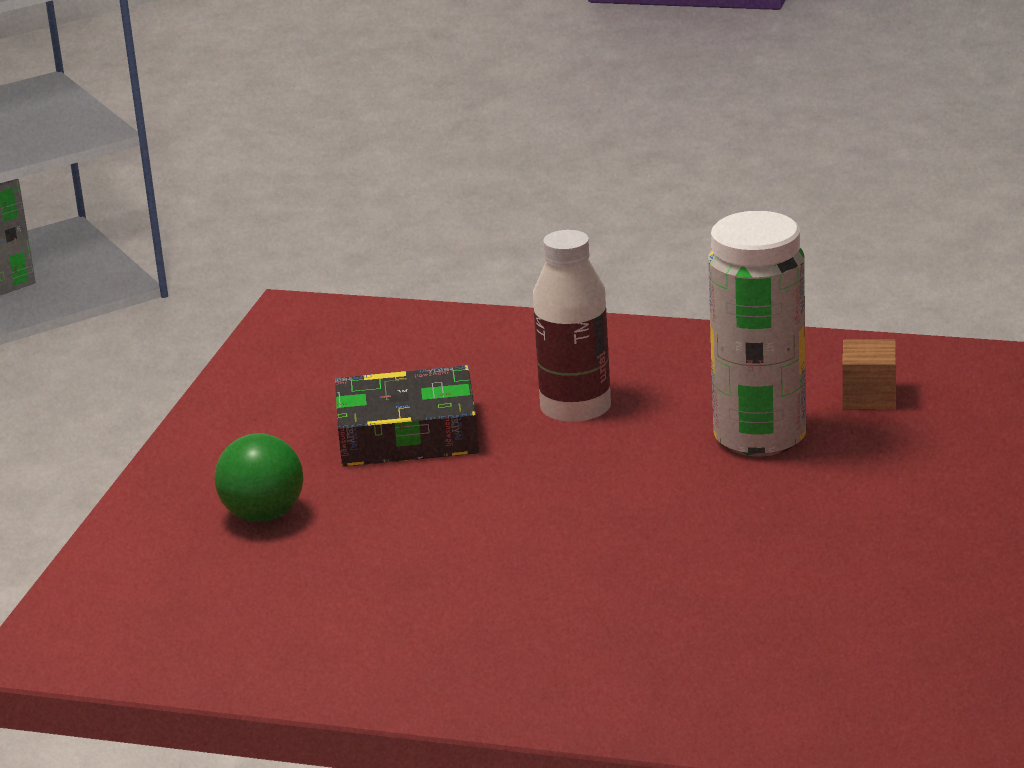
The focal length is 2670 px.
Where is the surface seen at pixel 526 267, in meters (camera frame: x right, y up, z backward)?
(0.020, 0.160, -3.662)

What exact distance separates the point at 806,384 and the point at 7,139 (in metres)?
1.962

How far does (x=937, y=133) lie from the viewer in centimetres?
397.9

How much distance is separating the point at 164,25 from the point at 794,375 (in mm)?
3041

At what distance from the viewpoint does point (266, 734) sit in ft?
5.008

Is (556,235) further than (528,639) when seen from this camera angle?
Yes

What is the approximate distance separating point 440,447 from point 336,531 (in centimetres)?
10.9

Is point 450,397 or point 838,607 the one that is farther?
point 450,397

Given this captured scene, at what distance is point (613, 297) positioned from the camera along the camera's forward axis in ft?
11.693

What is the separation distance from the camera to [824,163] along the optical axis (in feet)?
12.822

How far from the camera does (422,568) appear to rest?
1654 mm

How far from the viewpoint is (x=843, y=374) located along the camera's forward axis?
1785mm

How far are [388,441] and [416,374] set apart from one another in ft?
0.228

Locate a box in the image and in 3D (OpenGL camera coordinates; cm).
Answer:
[406,416], at (-7.0, -2.2, -176.5)

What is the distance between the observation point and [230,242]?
12.451 ft

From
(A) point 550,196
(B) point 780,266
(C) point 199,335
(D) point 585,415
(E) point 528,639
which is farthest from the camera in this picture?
(A) point 550,196

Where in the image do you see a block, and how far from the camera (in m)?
[869,374], 1.782 m

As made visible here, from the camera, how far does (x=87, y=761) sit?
2.709m

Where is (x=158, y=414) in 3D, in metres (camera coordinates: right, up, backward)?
(-0.445, -0.038, -3.354)
